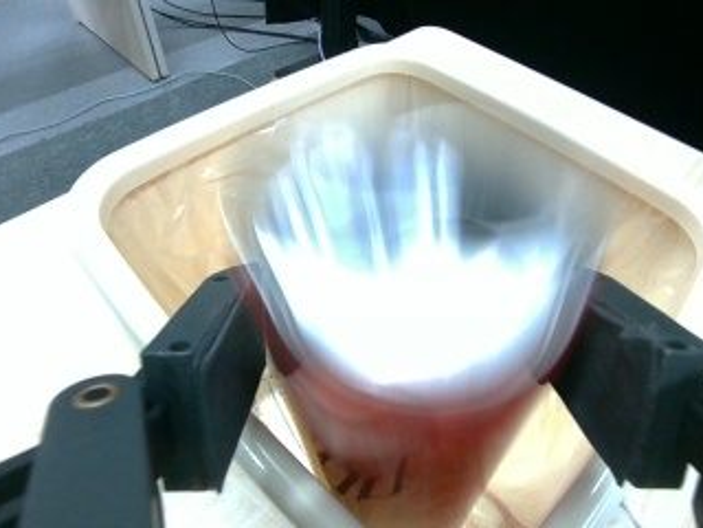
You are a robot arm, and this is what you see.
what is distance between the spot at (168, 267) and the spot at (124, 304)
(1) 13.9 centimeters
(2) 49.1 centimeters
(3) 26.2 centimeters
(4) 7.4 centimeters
4
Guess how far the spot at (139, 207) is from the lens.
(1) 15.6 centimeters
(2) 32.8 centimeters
1
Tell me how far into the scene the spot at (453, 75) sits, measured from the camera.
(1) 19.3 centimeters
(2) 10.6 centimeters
1
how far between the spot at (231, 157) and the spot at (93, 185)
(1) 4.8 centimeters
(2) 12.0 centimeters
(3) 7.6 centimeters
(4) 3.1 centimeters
1
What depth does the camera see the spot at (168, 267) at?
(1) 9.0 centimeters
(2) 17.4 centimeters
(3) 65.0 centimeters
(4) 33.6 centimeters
2
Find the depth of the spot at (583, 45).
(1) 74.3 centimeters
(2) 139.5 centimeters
1
